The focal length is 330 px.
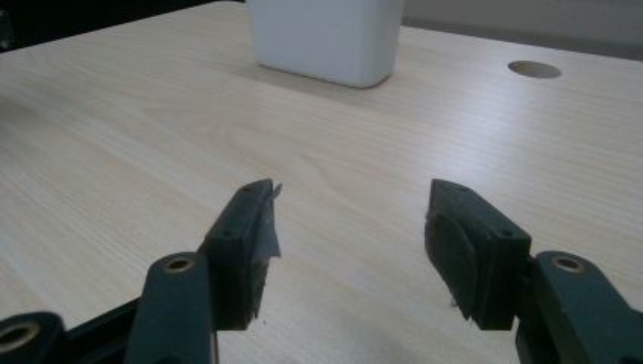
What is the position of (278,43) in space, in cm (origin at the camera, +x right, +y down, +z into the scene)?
(-4.1, -13.4, 31.7)

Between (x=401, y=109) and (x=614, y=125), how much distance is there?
160mm

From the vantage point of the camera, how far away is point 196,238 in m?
0.169

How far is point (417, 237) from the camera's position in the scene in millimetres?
167

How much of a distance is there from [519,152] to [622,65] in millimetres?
235

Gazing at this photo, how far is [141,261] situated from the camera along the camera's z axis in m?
0.159

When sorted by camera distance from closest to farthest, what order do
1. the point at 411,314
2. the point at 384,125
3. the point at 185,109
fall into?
the point at 411,314, the point at 384,125, the point at 185,109

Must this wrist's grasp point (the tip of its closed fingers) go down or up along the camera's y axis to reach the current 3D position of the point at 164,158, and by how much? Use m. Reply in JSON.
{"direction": "up", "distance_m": 0.022}

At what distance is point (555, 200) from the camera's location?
0.186 m

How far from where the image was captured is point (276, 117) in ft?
0.870

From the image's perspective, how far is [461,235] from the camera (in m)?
0.080

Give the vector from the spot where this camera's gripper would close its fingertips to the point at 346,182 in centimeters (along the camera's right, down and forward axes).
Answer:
(0.7, -0.6, 9.0)

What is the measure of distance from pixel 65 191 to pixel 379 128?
0.212 meters

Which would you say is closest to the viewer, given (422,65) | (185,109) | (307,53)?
(185,109)

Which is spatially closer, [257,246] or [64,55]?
[257,246]

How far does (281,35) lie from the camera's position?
0.310m

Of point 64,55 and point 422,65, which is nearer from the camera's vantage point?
point 422,65

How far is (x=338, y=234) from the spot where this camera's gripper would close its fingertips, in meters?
0.061

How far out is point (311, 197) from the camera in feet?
0.630

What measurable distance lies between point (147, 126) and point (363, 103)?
0.175 m

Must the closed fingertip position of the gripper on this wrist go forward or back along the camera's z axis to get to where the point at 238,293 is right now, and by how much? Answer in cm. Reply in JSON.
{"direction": "back", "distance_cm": 4.2}

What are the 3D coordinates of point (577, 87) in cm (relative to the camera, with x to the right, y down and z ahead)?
(23.8, -8.8, 30.3)

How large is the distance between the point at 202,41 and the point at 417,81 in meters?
0.278

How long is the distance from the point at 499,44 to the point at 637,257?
323mm

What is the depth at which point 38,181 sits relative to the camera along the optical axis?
0.680 feet

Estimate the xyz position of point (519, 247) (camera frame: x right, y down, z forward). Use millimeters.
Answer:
(42, 14, 69)

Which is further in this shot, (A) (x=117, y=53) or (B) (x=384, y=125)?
(A) (x=117, y=53)
